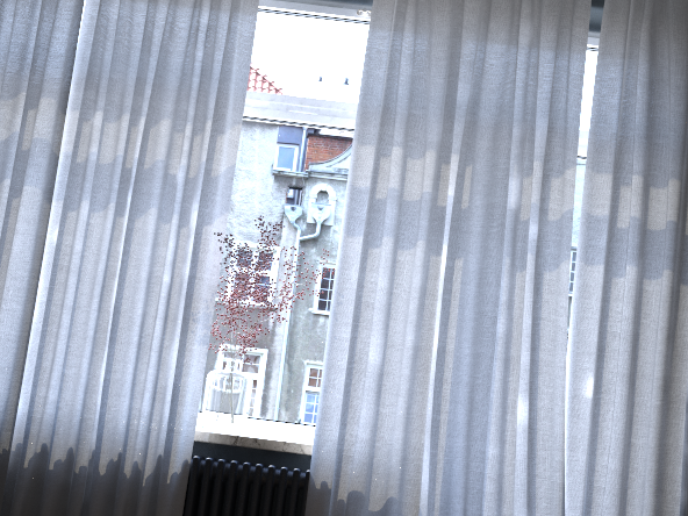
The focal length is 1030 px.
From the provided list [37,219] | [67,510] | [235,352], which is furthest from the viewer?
[235,352]

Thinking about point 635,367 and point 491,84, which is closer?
point 635,367

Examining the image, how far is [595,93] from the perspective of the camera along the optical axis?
13.0ft

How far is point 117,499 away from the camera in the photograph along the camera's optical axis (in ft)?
12.0

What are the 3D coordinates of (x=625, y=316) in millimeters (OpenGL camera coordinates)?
(1045, -218, -3794)

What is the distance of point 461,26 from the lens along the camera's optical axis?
156 inches

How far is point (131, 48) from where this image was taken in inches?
158

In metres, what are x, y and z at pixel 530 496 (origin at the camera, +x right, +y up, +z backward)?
(0.66, -0.84, -3.60)

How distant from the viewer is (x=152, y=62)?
4.00 m

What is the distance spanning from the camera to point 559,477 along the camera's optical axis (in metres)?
3.66

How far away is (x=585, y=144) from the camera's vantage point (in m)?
4.29

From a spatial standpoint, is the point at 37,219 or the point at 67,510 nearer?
the point at 67,510

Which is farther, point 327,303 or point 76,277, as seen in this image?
point 327,303

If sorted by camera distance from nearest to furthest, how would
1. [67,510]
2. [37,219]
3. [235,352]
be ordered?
1. [67,510]
2. [37,219]
3. [235,352]

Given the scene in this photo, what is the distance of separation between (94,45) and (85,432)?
1.46 meters

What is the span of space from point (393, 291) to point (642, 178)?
3.42 feet

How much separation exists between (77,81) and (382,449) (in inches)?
71.3

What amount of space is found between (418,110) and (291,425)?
4.38 ft

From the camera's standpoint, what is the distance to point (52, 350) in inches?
148

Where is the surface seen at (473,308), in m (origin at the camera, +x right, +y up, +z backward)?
(0.48, -0.19, -3.80)

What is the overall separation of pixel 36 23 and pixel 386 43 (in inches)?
54.0

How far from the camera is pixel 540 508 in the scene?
3593 mm

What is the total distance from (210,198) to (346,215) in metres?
0.51
